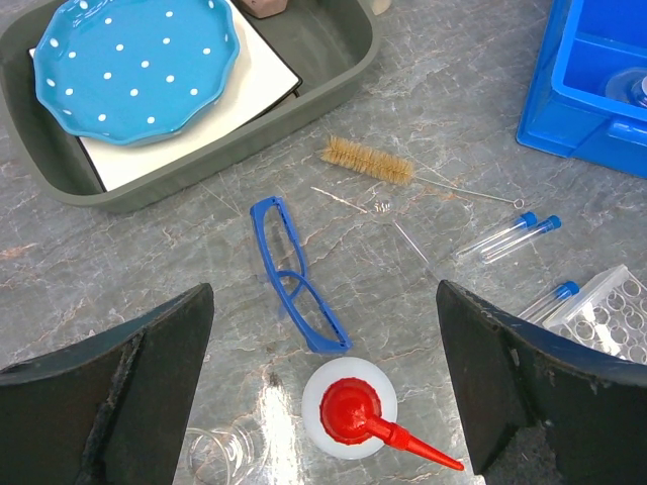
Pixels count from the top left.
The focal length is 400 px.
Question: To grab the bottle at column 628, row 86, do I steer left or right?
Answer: Right.

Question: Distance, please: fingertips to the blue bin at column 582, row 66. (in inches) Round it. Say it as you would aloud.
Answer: Sixteen inches.

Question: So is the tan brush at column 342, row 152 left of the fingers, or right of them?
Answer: Right.

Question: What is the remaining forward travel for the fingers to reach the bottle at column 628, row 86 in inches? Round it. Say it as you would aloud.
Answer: Ten inches.

